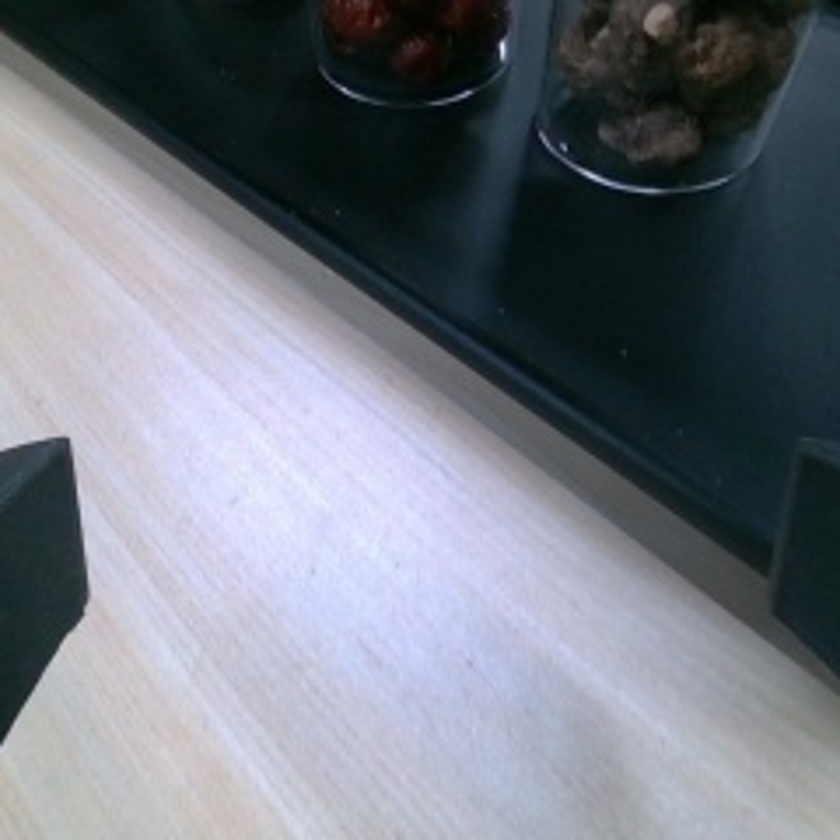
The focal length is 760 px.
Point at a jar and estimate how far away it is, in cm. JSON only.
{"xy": [666, 68], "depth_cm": 17.9}
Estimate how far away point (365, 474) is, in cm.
17.1
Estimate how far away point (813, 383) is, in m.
0.169
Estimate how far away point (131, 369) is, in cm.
19.2
